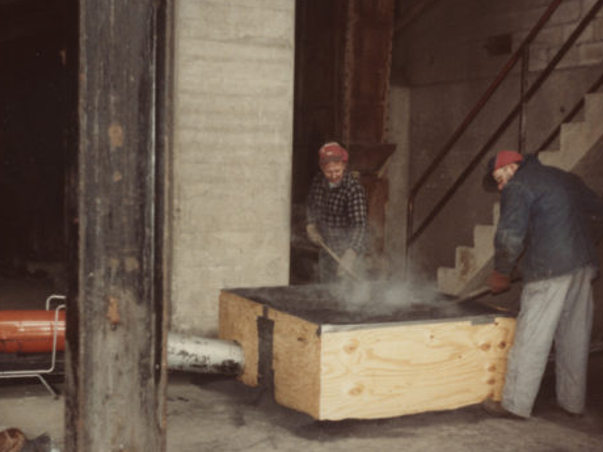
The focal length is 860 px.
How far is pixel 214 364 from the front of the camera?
21.6ft

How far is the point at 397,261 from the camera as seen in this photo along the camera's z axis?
1383cm

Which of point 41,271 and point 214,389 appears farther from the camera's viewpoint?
point 41,271

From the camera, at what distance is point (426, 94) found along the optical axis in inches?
531

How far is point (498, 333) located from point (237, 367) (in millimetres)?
1989

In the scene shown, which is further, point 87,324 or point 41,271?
point 41,271

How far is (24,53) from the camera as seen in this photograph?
14078mm

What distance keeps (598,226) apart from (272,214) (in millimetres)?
2964

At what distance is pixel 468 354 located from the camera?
6.23m

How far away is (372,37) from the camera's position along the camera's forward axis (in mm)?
11415

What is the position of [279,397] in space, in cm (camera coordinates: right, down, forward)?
(-16, 123, 614)

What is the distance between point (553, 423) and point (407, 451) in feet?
4.49

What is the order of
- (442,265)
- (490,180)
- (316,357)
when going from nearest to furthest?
(316,357) < (490,180) < (442,265)

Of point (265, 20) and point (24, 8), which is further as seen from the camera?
point (24, 8)

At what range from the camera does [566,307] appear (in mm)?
6387

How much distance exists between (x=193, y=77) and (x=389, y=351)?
331 centimetres

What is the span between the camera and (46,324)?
6423 mm

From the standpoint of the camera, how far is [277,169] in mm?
8163

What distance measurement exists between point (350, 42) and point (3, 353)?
6.62 metres

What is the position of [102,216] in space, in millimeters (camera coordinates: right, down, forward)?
(-872, -40, 3748)

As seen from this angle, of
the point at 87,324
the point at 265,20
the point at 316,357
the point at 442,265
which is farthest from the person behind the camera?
the point at 442,265

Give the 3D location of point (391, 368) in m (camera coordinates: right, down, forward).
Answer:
(0.61, 0.98, 5.87)

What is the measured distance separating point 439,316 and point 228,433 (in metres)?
1.71
